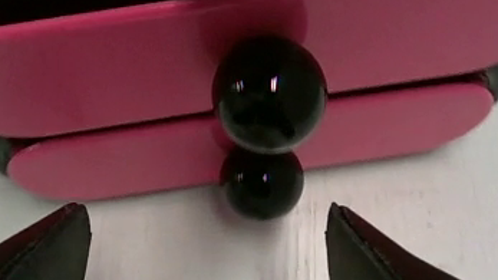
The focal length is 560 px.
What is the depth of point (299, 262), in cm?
22.4
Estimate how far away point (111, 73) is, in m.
0.153
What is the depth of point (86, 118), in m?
0.171
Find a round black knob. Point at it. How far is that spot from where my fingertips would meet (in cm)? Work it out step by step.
Where the fingertips would meet: pixel (206, 219), depth ≈ 14.9 cm
Round black knob: pixel (269, 95), depth ≈ 13.7 cm
Forward = object depth - fingertip depth = 13.7 - 14.9 = -1.2 cm
Right of the fingertips ≈ 1.6 cm
Down from the fingertips ≈ -3.1 cm
Distance = sqrt(forward^2 + right^2 + down^2) = sqrt((-1.2)^2 + 1.6^2 + (-3.1)^2) = 3.7 cm
